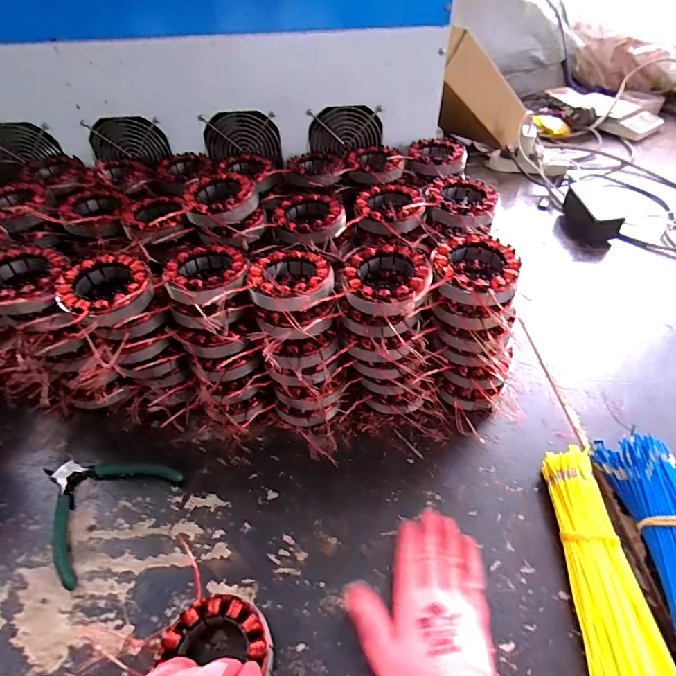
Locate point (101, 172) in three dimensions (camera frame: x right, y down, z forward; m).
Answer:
(-0.324, -0.226, 0.565)

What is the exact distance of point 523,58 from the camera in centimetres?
134.3

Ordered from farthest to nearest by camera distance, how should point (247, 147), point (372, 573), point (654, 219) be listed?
point (654, 219) → point (247, 147) → point (372, 573)

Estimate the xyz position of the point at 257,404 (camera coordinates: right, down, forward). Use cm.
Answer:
(-9.9, 8.2, 50.8)

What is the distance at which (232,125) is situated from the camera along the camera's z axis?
63.9 cm

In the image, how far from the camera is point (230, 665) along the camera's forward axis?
30.1 cm

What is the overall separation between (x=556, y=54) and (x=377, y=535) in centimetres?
144.9

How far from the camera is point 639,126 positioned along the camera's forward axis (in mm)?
1109

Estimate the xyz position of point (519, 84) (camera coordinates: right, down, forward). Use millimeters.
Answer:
(613, -856, 1391)

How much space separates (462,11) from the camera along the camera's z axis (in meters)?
1.421

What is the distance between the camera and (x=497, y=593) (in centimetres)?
37.0

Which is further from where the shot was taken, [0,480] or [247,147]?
[247,147]

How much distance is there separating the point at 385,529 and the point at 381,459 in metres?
0.078

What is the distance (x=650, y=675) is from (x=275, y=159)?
72.3 cm

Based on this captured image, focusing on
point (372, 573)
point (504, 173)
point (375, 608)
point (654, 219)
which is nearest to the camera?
point (375, 608)

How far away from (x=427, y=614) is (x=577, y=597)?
13.8cm

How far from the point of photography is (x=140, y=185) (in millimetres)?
577

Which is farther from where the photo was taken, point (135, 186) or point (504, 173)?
point (504, 173)

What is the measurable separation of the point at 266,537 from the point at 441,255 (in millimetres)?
333

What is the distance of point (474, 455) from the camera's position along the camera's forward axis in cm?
46.8

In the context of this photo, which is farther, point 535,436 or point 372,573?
point 535,436

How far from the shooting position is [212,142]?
0.633m

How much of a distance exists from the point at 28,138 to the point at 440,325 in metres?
0.646
